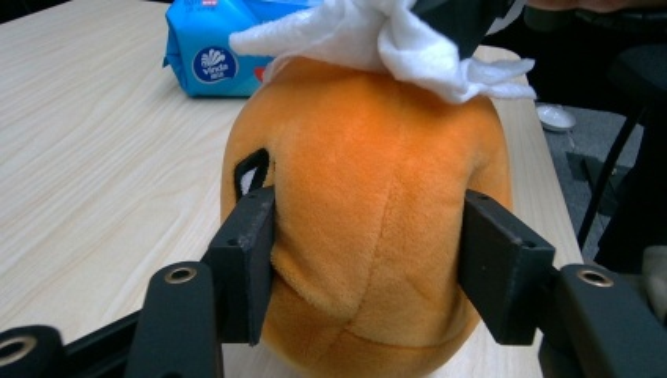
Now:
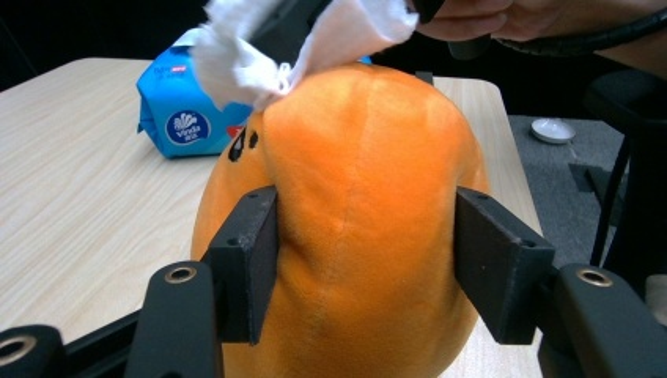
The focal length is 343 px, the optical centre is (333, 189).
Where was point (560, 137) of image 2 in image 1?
[561, 126]
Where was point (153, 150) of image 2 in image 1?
[176, 87]
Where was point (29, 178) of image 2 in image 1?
[48, 106]
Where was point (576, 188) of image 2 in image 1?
[571, 176]
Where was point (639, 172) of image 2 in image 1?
[651, 147]
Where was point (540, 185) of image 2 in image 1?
hidden
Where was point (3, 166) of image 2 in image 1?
[20, 92]
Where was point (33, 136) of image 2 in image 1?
[48, 66]
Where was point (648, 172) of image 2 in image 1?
[661, 148]
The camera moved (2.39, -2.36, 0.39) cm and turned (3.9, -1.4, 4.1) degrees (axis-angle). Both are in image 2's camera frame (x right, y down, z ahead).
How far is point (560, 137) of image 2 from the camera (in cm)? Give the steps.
In image 1: (561, 126)
Lens distortion: small
With the camera's turn undone = (561, 126) rotated by (-3.9, 1.4, -4.1) degrees = (566, 133)
Disparity in x = 566 − 560 = 6 px, too small to triangulate
Estimated depth ≈ 135.6 cm
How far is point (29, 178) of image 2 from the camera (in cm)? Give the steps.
In image 1: (48, 106)
Lens distortion: small
With the camera's turn undone = (48, 106) rotated by (-3.9, 1.4, -4.1) degrees = (61, 151)
Disparity in x = 61 − 29 = 32 px
Pixels from centre = 61 − 333 = -272 px
Depth = (focal length × move right − pixels from centre × move ahead) / disparity = (343 × 2.39 − (-272) × 0.39) / 32 = (819.77 − (-106.08)) / 32 = 925.85 / 32 = 28.9 cm
